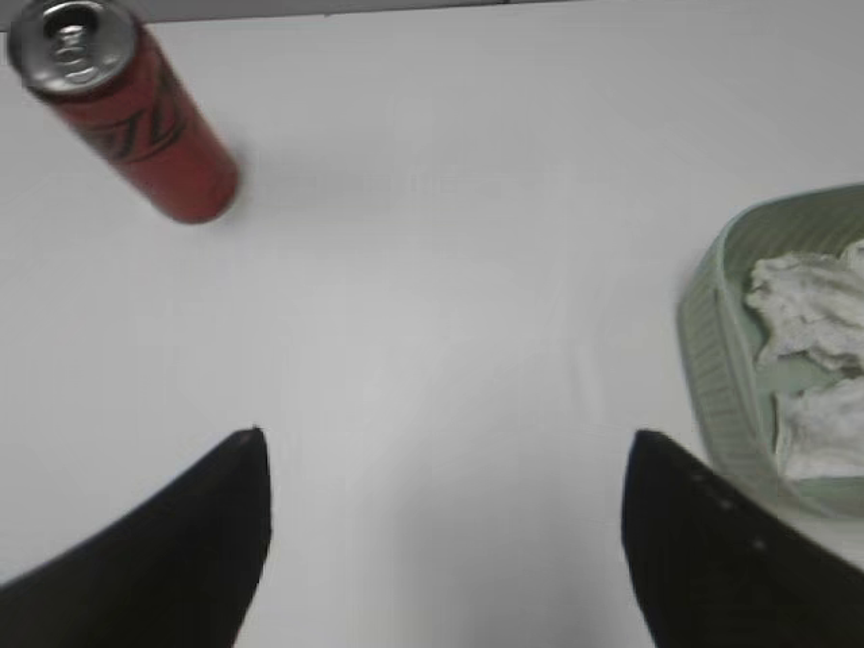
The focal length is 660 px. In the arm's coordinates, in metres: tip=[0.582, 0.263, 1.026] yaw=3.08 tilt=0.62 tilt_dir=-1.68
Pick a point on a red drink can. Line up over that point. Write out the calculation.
Red drink can: at (83, 54)
Going straight down, the gripper lands at: (419, 473)
Error right in the picture: about -0.135 m
Error up in the picture: about 0.155 m
Picture right, in the arm's axes = (cos(yaw), sin(yaw)) = (cos(3.08), sin(3.08)) = (-0.998, 0.062)
Picture up, in the arm's axes = (-sin(yaw), cos(yaw)) = (-0.062, -0.998)
Move = error right * picture right + error up * picture up = -0.135 * (-0.998, 0.062) + 0.155 * (-0.062, -0.998) = (0.125, -0.163) m
New position = tip + move = (0.582, 0.263) + (0.125, -0.163) = (0.707, 0.100) m
Distance to move = sqrt(0.125^2 + (-0.163)^2) = 0.205 m
Lined up before moving (within 0.02 m)? 0.205 >= 0.02, so no
